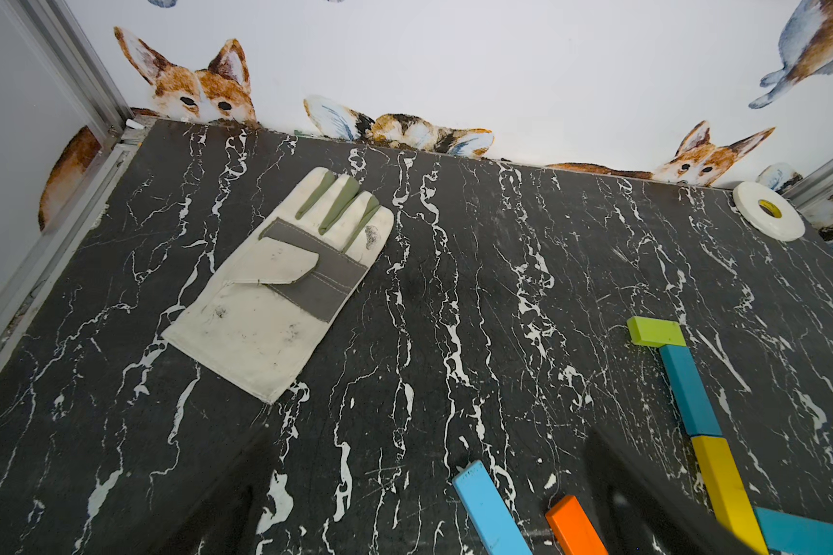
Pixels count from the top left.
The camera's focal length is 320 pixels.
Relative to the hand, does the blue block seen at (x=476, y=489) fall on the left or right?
Right.

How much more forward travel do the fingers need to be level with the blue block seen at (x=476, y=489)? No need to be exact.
0.10 metres.

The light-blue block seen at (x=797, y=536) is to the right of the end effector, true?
Yes.

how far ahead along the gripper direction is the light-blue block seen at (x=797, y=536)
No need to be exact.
0.10 metres.

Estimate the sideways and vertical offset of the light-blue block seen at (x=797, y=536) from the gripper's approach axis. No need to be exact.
Right by 0.34 metres, down by 0.26 metres.

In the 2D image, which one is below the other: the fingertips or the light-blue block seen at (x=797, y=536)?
The light-blue block seen at (x=797, y=536).

